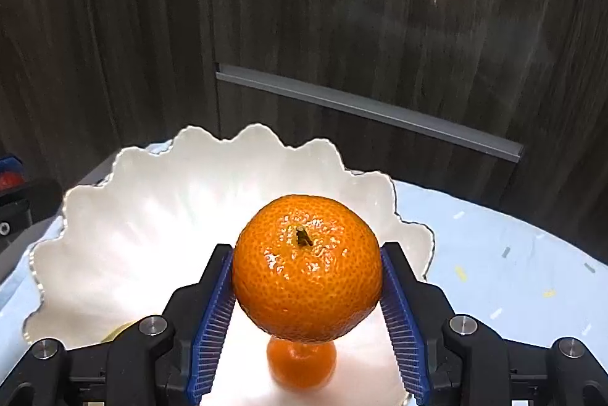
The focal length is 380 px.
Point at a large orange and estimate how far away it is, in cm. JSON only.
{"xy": [305, 257], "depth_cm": 9.7}
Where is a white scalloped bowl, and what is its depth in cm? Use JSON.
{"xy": [141, 235], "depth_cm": 29.8}
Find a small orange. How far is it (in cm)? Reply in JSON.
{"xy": [299, 366], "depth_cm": 20.7}
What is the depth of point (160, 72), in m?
0.797
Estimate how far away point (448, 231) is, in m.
0.344
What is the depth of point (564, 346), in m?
0.060
